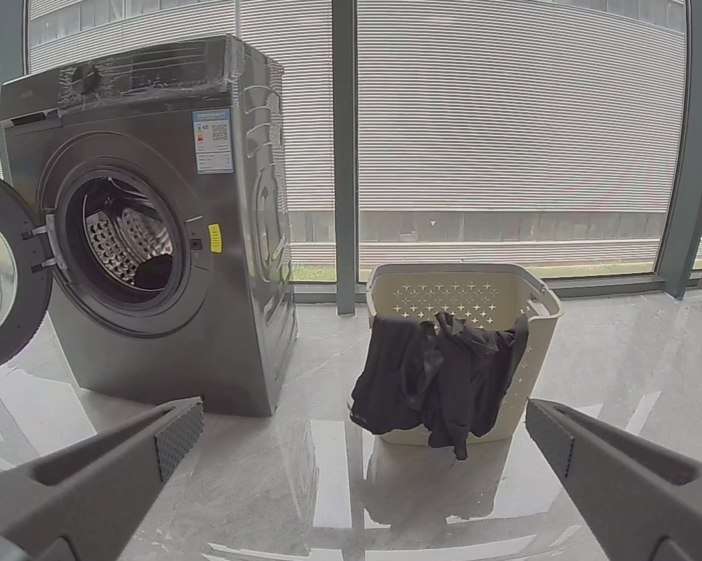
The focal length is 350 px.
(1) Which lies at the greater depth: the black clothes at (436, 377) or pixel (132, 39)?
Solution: pixel (132, 39)
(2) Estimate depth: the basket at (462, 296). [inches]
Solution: ~33 inches
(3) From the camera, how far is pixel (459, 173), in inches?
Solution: ~46 inches
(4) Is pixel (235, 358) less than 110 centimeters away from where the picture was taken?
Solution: yes
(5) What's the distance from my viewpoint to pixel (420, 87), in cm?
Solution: ~104 centimeters
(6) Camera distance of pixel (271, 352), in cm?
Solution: ~83 centimeters
